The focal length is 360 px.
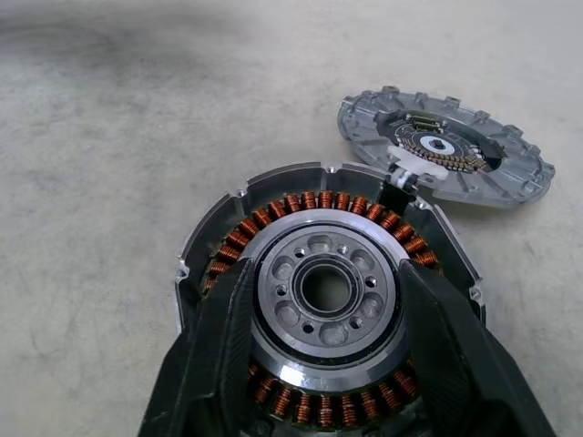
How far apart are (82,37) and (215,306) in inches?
9.08

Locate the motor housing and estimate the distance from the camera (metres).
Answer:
(328, 290), 0.103 metres

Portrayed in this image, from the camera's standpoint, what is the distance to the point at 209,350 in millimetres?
65

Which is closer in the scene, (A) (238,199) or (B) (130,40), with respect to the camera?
(A) (238,199)

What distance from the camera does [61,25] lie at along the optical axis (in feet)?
0.773

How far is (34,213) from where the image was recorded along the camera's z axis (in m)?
0.136

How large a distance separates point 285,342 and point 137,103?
0.151 metres

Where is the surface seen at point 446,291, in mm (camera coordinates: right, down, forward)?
(35, 16, 79)

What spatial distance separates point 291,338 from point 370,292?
2.5cm

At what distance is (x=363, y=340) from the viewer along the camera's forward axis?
9.0cm

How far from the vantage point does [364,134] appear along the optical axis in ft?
0.508

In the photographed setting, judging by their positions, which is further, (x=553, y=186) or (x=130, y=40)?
(x=130, y=40)

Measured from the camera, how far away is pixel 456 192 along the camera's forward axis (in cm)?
13.1

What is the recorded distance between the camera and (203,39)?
0.744ft

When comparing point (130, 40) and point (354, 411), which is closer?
point (354, 411)

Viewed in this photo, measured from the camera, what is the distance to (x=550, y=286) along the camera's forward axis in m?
0.127

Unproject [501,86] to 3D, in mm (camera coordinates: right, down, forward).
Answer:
(125, -76, 207)

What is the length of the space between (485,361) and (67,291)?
11.8 centimetres
